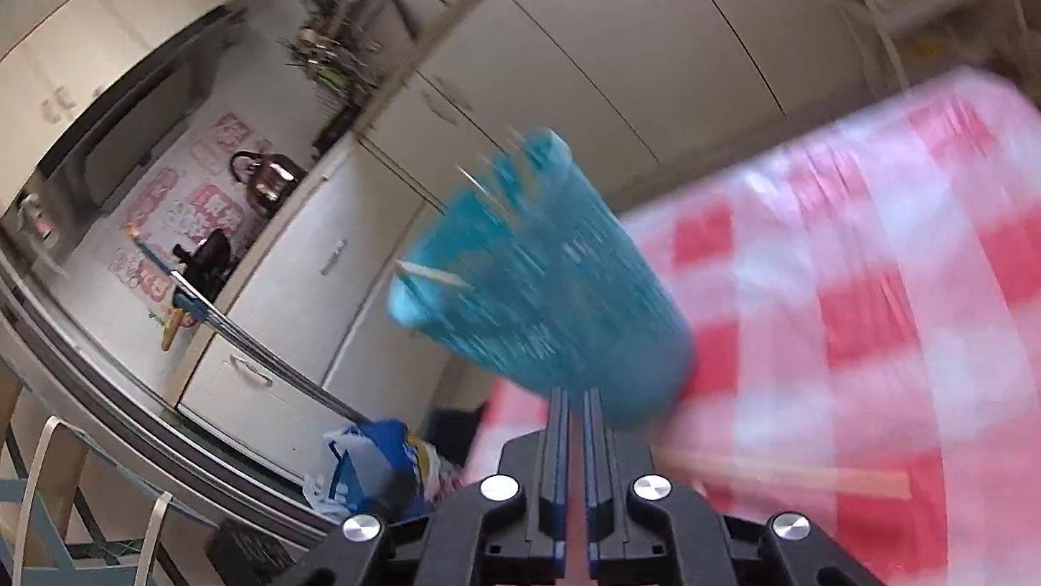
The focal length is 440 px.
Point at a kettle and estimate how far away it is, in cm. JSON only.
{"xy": [272, 177], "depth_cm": 125.8}
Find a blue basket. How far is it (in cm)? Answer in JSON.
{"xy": [563, 304], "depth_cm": 20.1}
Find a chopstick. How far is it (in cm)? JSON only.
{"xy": [738, 472], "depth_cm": 20.9}
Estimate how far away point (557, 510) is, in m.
0.075
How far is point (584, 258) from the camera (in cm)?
20.4
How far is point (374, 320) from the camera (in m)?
1.219
